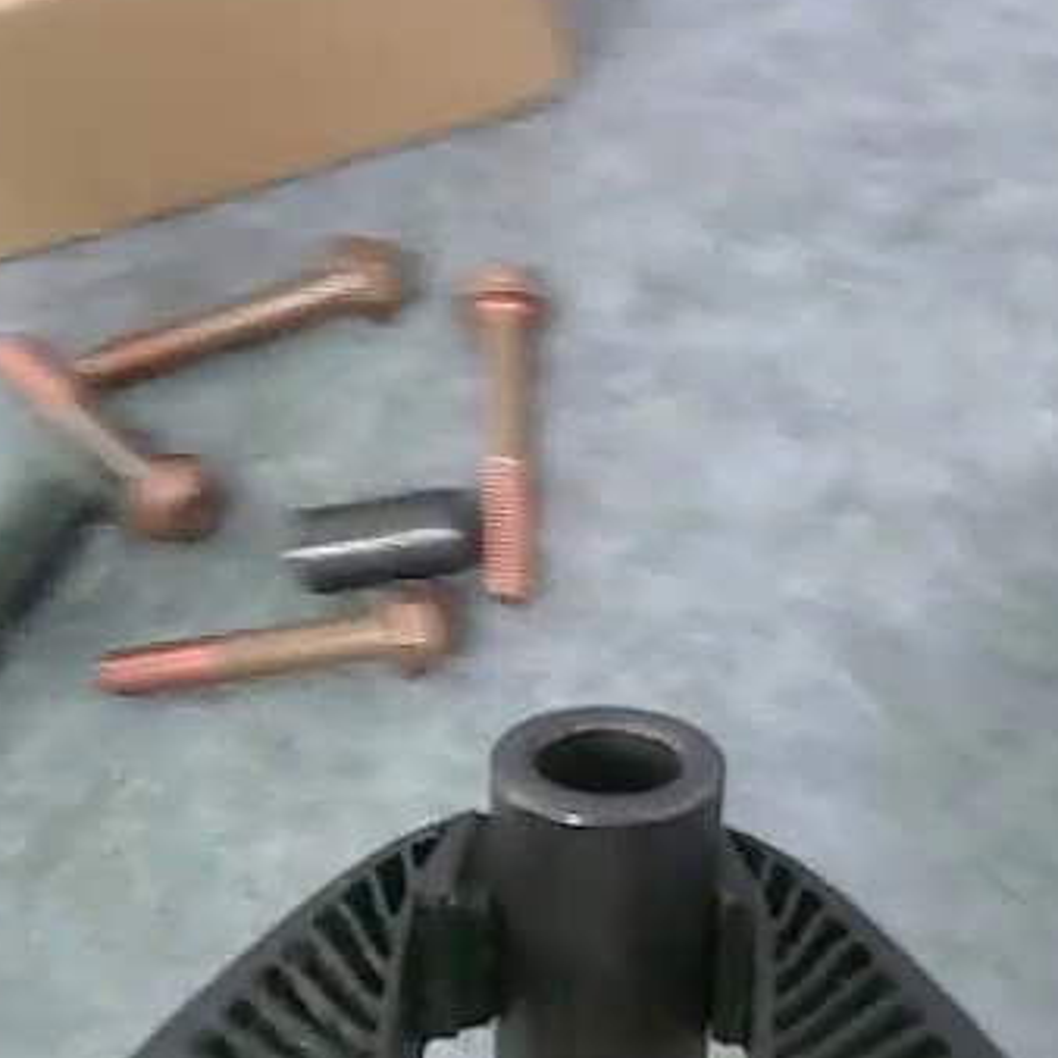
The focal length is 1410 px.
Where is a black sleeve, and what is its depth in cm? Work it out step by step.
Pixel: (596, 1022)
Endpoints: (499, 934), (718, 950)
Span in pixels = sqrt((718 - 499)**2 + (950 - 934)**2) = 220 px
Actual span ~ 1.9 cm
Depth = focal length * actual span / span in pixels = 1410 * 1.9 / 220 = 12.2 cm
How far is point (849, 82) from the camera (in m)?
0.33
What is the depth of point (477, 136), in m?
0.34
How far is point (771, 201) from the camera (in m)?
0.32
